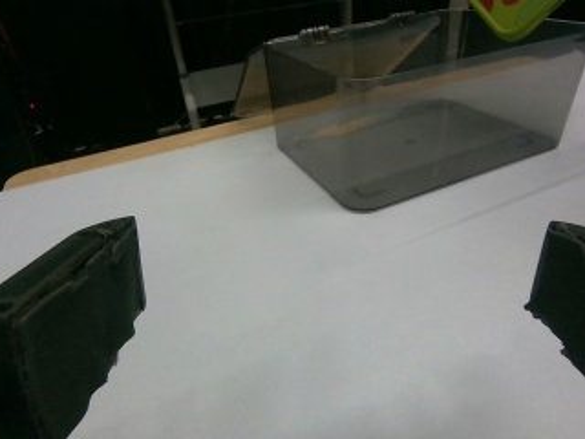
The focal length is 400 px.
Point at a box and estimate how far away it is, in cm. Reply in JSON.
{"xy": [419, 103], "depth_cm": 26.3}
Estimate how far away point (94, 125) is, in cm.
174.5
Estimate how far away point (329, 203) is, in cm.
31.0
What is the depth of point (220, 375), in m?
0.193
